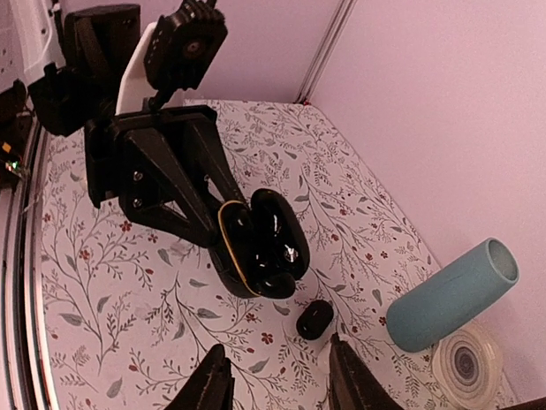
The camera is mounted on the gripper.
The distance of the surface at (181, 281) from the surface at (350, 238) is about three hundred fifteen millimetres.
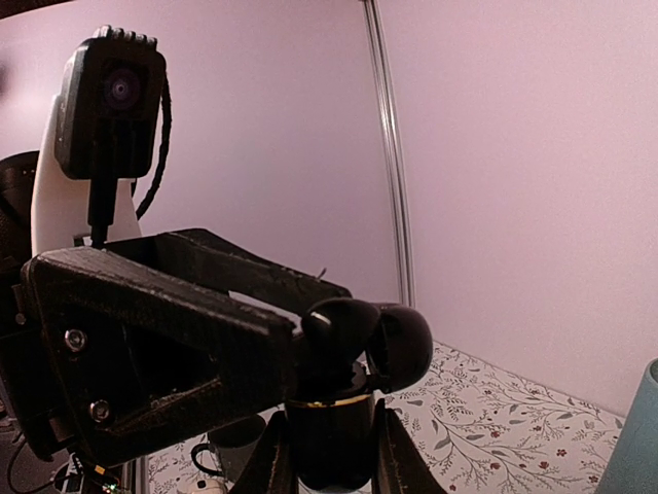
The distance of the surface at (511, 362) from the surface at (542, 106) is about five hundred five millimetres.
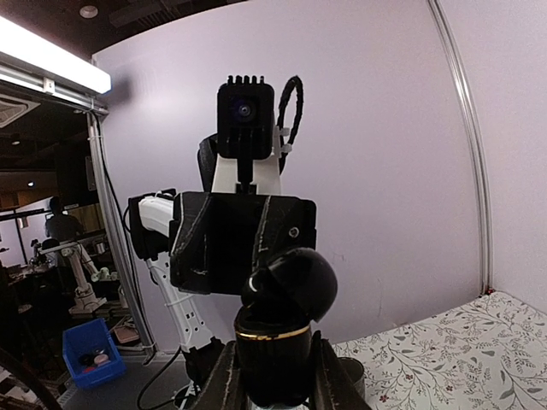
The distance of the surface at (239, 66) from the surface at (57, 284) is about three thousand seven hundred eighty-seven millimetres.
